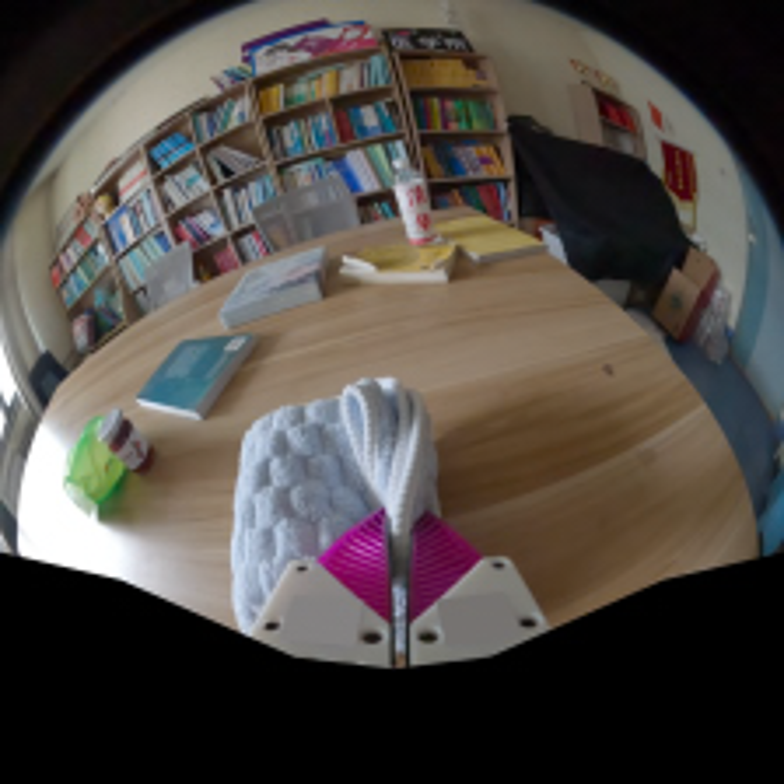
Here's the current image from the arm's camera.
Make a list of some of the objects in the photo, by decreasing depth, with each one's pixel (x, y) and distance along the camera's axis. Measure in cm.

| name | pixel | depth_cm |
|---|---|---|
| gray chair | [169, 278] | 154.9 |
| gray chair | [327, 204] | 123.2 |
| open yellow book | [484, 239] | 57.7 |
| open yellow book | [400, 260] | 54.5 |
| thick gray book | [292, 281] | 53.2 |
| white plastic bottle | [411, 190] | 50.6 |
| teal book | [197, 372] | 42.7 |

